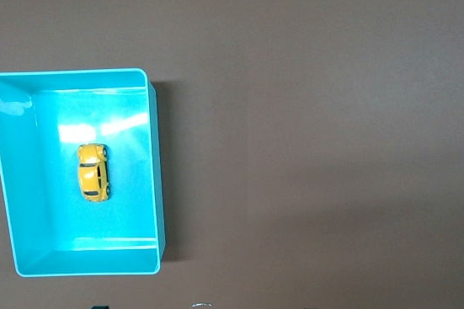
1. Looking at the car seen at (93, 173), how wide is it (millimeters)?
47mm
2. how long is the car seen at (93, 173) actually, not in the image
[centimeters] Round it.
10cm
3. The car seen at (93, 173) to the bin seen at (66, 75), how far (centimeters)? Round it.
16cm
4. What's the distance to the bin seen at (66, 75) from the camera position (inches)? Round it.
19in
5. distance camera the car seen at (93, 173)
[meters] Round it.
0.57m
